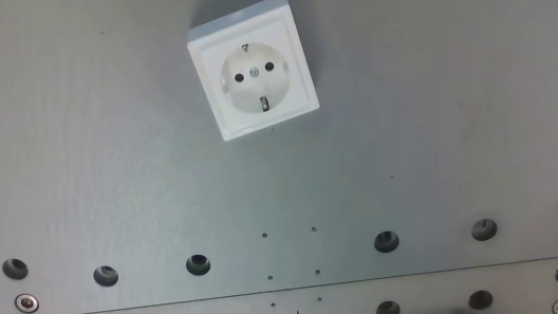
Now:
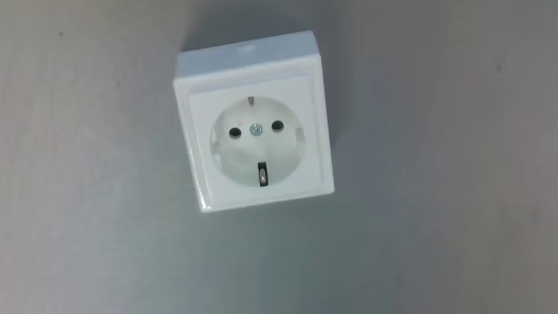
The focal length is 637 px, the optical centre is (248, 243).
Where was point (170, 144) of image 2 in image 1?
[195, 101]
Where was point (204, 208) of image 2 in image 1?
[226, 137]
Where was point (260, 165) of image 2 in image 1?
[262, 98]
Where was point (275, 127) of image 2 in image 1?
[268, 68]
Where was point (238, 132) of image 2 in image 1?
[241, 77]
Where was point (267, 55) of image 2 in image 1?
[251, 14]
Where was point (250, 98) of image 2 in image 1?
[244, 46]
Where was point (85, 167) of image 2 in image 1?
[135, 131]
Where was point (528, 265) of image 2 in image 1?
[495, 148]
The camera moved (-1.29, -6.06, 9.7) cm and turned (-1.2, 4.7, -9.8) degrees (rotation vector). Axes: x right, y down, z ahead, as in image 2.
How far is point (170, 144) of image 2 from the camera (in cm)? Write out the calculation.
Same point in image 1: (195, 101)
Lens distortion: small
Corrected for the turn = (195, 101) rotated by (1.2, -4.7, 9.8) degrees = (168, 74)
Parallax in y = 74 - 144 = -70 px
Pixels from centre = 74 - 243 = -169 px
Depth = (focal length × move down - pixels from centre × move ahead) / parallax = (637 × (-6.06) - (-169) × 9.7) / (-70) = (-3860.22 - (-1639.3)) / (-70) = -2220.92 / (-70) = 31.7 cm
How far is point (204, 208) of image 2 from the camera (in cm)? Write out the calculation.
Same point in image 1: (226, 137)
Lens distortion: small
Corrected for the turn = (226, 137) rotated by (1.2, -4.7, 9.8) degrees = (193, 116)
Parallax in y = 116 - 208 = -92 px
Pixels from centre = 116 - 243 = -127 px
Depth = (focal length × move down - pixels from centre × move ahead) / parallax = (637 × (-6.06) - (-127) × 9.7) / (-92) = (-3860.22 - (-1231.9)) / (-92) = -2628.32 / (-92) = 28.6 cm
